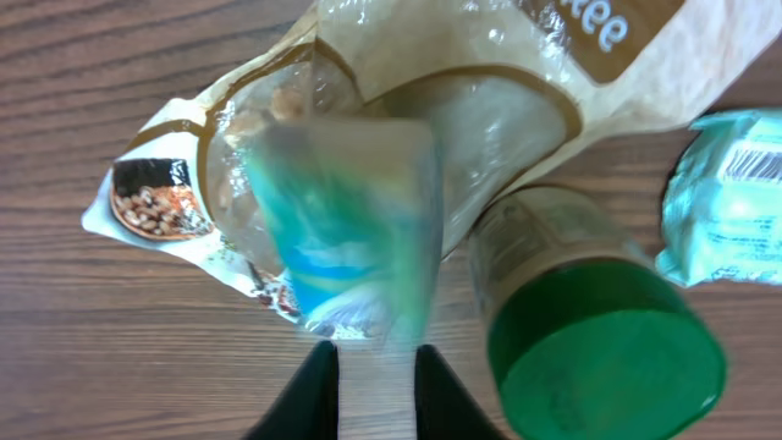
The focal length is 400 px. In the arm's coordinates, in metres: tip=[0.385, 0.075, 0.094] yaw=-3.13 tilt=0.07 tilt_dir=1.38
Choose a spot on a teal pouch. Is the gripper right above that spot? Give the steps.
Teal pouch: at (723, 196)
Going straight down, the gripper lands at: (391, 191)
Error right in the picture ≈ 0.132 m
Error up in the picture ≈ 0.010 m
Picture right, in the arm's axes = (cos(yaw), sin(yaw)) = (cos(-3.13), sin(-3.13)) = (-1.000, -0.012)
Picture up, in the arm's axes = (-sin(yaw), cos(yaw)) = (0.012, -1.000)
Move = error right × picture right + error up × picture up = 0.132 × (-1.000, -0.012) + 0.010 × (0.012, -1.000) = (-0.132, -0.012) m
Goal = tip + move = (0.385, 0.075) + (-0.132, -0.012) = (0.253, 0.063) m
Length of the move = √((-0.132)² + (-0.012)²) = 0.133 m
Lined up (within 0.02 m)? 0.133 ≥ 0.02, so no
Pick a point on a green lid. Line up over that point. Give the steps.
Green lid: at (606, 359)
Going straight down, the gripper lands at: (391, 191)
Error right in the picture ≈ 0.064 m
Error up in the picture ≈ -0.015 m
Picture right, in the arm's axes = (cos(yaw), sin(yaw)) = (cos(-3.13), sin(-3.13)) = (-1.000, -0.012)
Picture up, in the arm's axes = (-sin(yaw), cos(yaw)) = (0.012, -1.000)
Move = error right × picture right + error up × picture up = 0.064 × (-1.000, -0.012) + (-0.015) × (0.012, -1.000) = (-0.064, 0.014) m
Goal = tip + move = (0.385, 0.075) + (-0.064, 0.014) = (0.321, 0.089) m
Length of the move = √((-0.064)² + 0.014²) = 0.066 m
Already lined up (within 0.02 m)? 0.066 ≥ 0.02, so no
